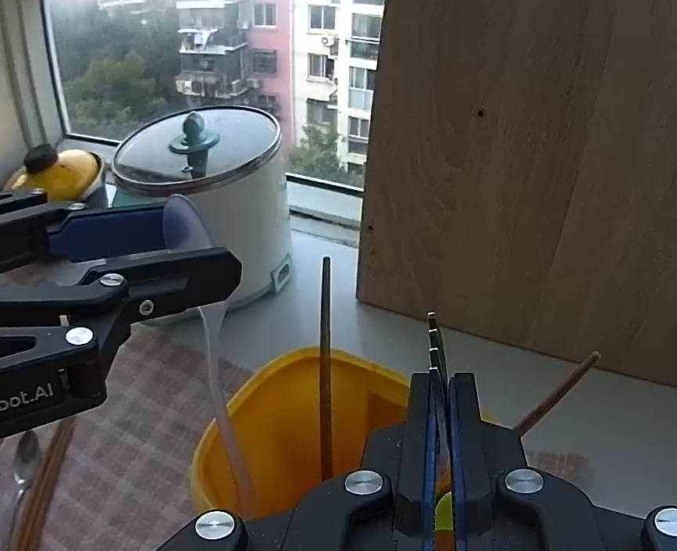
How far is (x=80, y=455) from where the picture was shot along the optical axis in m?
0.348

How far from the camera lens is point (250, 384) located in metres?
0.241

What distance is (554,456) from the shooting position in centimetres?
33.0

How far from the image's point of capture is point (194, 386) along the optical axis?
1.319ft

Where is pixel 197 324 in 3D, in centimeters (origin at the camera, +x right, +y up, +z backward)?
(-14.0, -4.8, -45.8)

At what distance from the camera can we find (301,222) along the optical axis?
578 mm

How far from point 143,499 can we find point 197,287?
0.263 meters

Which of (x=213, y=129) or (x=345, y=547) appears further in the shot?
(x=213, y=129)

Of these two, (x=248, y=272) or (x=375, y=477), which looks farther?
(x=248, y=272)

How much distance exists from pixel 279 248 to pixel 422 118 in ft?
0.629

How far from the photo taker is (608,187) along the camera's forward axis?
0.316 meters

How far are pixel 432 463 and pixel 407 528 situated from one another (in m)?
0.015

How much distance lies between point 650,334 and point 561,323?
84mm

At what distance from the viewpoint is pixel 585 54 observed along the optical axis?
278 millimetres

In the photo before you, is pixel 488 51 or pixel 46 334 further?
pixel 488 51

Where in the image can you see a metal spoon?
(26,470)

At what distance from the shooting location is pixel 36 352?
91 millimetres

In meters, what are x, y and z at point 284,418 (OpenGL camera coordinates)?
(-0.033, -0.081, -0.266)
